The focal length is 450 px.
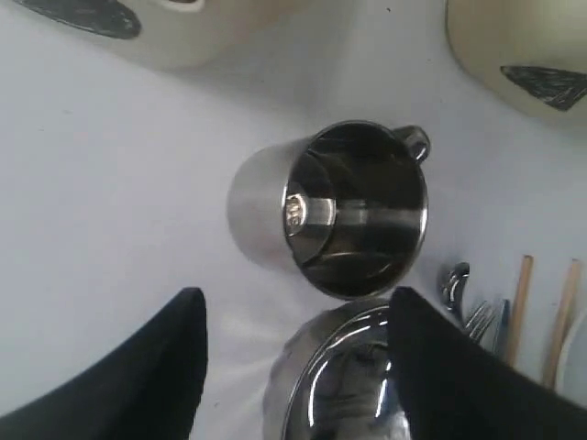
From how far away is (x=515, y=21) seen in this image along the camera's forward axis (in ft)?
0.957

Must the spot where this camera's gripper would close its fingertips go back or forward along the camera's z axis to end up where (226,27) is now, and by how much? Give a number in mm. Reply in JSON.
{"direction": "forward", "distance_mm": 49}

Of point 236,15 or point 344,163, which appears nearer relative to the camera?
point 236,15

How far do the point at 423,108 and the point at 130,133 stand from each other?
219 millimetres

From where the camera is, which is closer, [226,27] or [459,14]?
[226,27]

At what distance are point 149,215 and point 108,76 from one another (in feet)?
0.251

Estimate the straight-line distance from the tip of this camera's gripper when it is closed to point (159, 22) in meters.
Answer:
0.120

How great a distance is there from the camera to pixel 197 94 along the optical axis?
0.264 meters

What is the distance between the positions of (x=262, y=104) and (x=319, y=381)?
171 millimetres

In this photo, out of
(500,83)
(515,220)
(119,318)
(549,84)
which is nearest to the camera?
(119,318)

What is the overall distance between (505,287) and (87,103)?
346 millimetres

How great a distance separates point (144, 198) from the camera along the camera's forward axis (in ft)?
0.811

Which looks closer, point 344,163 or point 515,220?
point 344,163

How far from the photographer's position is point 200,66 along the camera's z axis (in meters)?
0.265

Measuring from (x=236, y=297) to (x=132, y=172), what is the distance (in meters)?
0.094

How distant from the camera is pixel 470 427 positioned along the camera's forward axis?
69 millimetres

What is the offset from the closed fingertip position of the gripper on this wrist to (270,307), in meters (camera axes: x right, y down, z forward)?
(-0.015, 0.036, 0.164)

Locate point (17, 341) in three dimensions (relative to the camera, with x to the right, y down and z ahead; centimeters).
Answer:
(-13.0, 6.7, 21.6)

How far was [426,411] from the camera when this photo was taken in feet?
0.298

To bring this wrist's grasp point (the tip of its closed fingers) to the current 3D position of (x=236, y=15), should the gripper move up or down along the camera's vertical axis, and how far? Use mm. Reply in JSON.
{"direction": "up", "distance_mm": 95}

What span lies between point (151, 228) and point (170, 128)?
57mm

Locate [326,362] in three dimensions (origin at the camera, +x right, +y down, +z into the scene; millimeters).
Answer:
(20, 96, 266)

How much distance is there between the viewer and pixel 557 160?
429 millimetres

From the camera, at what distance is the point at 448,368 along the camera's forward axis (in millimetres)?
79

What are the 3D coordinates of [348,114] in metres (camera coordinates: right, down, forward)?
(0.040, -0.060, 0.317)

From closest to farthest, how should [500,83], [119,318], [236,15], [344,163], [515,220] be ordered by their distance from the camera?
1. [236,15]
2. [119,318]
3. [344,163]
4. [500,83]
5. [515,220]

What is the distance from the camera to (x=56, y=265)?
0.739 feet
